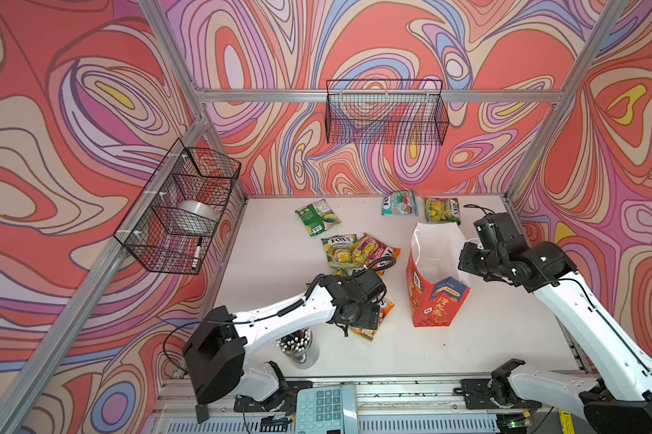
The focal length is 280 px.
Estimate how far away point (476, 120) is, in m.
1.026
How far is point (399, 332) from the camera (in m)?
0.865
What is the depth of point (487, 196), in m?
1.268
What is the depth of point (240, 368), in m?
0.404
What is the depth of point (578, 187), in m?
0.873
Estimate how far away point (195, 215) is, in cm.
70.6
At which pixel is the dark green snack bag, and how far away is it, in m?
(317, 217), 1.133 m
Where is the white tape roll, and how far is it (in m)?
(199, 208), 0.751 m
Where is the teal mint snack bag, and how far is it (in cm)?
(398, 203), 116.9 cm
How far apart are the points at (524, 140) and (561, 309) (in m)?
0.845
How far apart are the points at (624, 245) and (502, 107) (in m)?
0.565
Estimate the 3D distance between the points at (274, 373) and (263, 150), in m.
0.802
